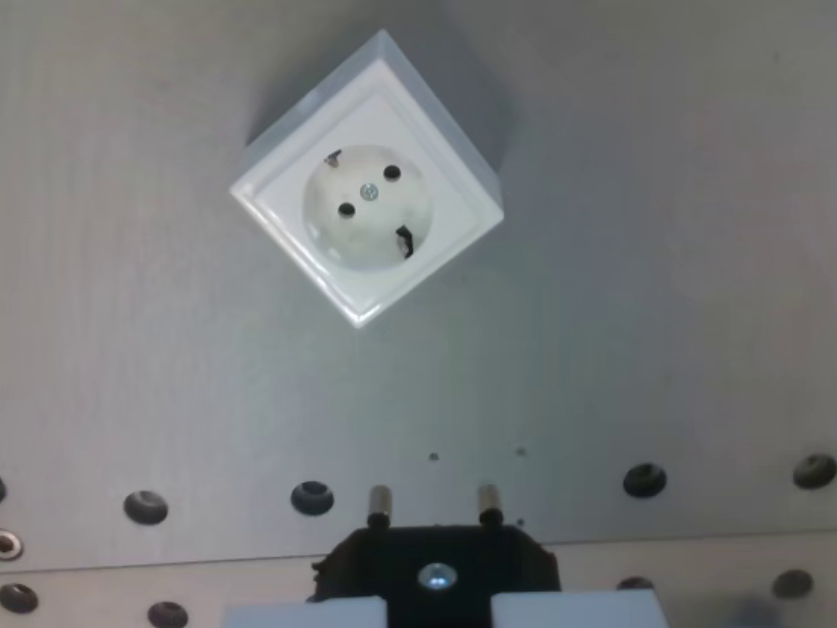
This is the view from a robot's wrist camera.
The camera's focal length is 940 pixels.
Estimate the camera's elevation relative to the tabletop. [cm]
It's 32.2 cm up.
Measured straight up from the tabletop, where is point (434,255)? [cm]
It's 5.1 cm up.
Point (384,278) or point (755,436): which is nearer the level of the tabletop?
It's point (755,436).
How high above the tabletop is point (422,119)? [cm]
Its height is 5.2 cm.
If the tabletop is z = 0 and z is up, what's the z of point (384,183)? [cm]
It's 3.4 cm up.
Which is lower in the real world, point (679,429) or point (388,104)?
It's point (679,429).
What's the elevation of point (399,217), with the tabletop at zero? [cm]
Its height is 3.5 cm.
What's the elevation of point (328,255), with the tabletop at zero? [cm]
Its height is 5.1 cm.
